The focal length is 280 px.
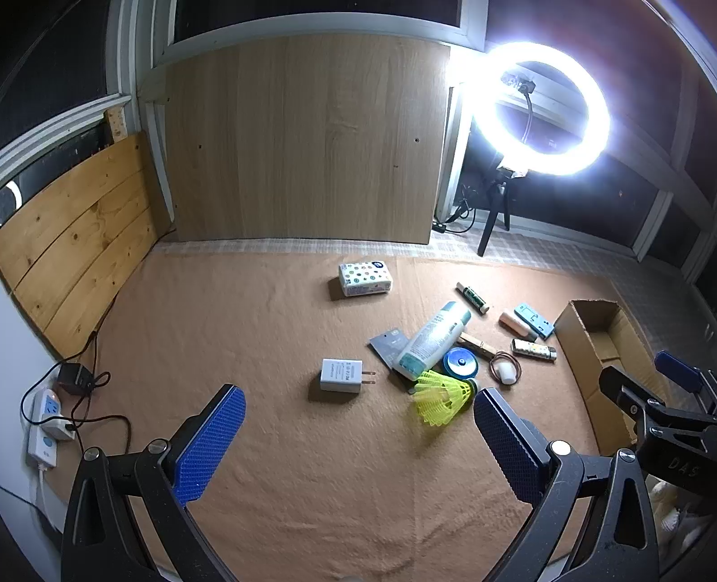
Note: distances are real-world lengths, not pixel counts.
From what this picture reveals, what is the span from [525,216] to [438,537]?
29.73 inches

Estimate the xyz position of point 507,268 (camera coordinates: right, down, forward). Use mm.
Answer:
(301, -50, 504)

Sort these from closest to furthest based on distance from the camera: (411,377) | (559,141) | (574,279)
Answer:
1. (411,377)
2. (559,141)
3. (574,279)

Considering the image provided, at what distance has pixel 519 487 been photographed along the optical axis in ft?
0.191

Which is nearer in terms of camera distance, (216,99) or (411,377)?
(411,377)

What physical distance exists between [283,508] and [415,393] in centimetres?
19.4

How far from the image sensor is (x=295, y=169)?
0.462 metres

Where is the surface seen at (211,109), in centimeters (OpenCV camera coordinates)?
(-27.4, -34.6, 38.5)

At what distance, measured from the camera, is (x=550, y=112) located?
38.0 cm

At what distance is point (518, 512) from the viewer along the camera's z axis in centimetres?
19.1

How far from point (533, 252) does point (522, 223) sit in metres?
0.120

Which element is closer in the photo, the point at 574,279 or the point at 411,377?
the point at 411,377

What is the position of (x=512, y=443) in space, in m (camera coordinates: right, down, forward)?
(0.049, 0.048, 0.068)

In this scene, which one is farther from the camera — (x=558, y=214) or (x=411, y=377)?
(x=558, y=214)

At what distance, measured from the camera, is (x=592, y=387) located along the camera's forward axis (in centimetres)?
27.1

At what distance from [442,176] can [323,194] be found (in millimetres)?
271

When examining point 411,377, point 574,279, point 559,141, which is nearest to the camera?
point 411,377

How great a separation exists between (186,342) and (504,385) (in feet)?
1.459

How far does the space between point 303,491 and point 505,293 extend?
1.438 feet

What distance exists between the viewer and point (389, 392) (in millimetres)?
309

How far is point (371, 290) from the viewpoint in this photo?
0.420 m

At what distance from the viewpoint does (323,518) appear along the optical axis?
0.652ft

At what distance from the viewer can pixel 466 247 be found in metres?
0.551
